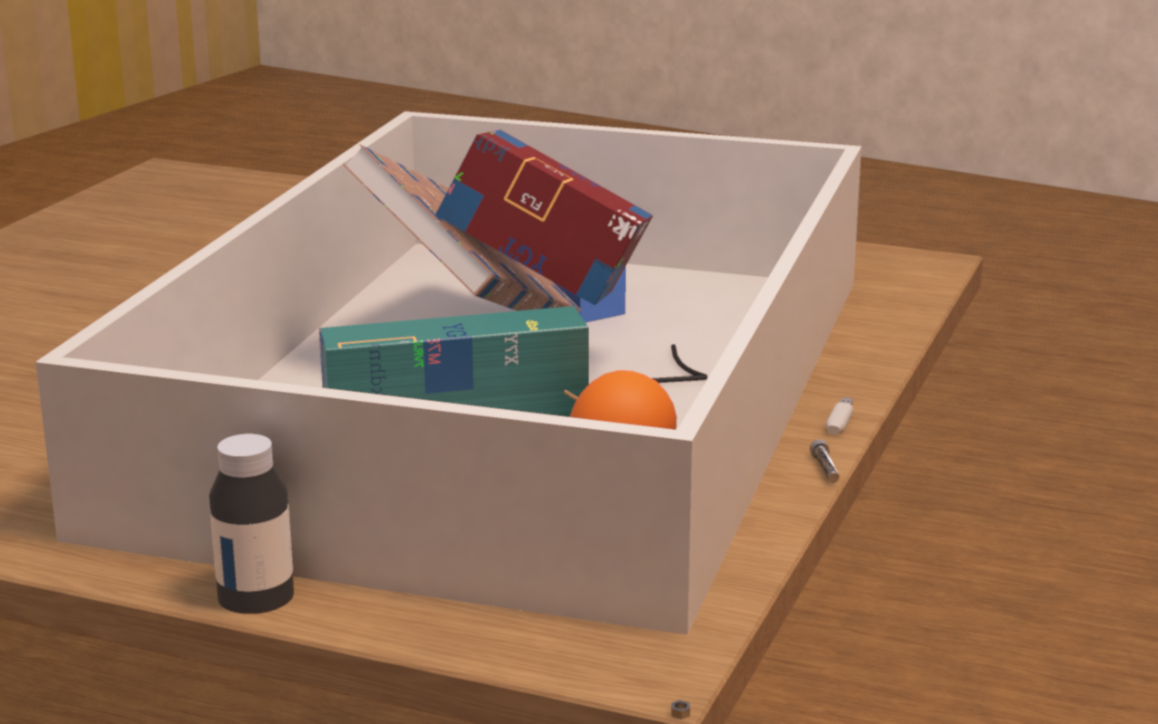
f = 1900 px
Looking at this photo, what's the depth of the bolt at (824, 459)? around 1.26 meters
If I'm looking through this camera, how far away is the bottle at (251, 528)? around 1.07 meters
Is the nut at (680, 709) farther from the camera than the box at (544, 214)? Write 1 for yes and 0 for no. 0
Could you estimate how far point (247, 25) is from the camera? around 5.13 meters
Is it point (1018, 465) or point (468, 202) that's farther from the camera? point (1018, 465)
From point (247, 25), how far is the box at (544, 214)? around 3.99 meters
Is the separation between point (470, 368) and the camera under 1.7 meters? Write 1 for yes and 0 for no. 1
